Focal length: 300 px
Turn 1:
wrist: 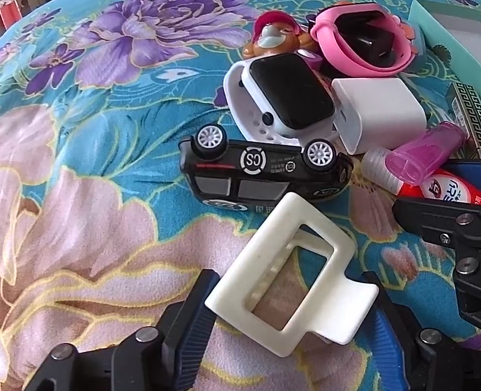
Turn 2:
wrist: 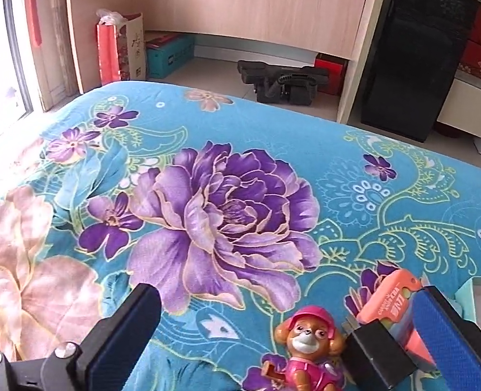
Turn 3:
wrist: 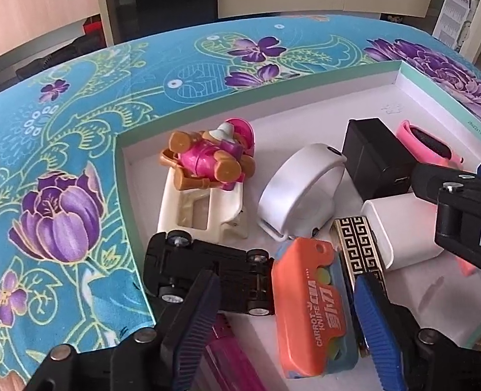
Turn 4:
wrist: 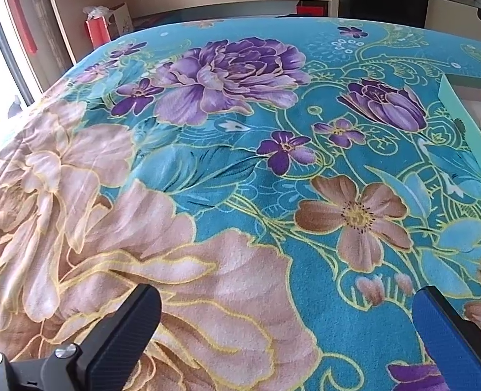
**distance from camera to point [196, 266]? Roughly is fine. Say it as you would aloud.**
Eighteen centimetres.

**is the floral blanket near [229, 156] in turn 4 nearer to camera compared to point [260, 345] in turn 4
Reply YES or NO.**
NO.

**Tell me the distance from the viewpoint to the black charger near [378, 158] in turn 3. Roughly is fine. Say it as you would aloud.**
Seventeen centimetres.

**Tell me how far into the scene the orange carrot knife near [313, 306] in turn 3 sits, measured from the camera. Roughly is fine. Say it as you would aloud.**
Thirteen centimetres.

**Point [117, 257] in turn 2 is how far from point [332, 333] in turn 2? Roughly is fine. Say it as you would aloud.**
Nineteen centimetres.

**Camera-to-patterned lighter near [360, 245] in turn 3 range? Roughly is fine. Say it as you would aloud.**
Sixteen centimetres.

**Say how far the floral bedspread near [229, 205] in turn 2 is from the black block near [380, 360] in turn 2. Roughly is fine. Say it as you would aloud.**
Twenty centimetres.

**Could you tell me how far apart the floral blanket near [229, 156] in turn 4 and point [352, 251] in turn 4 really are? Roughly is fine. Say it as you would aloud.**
Twelve centimetres.

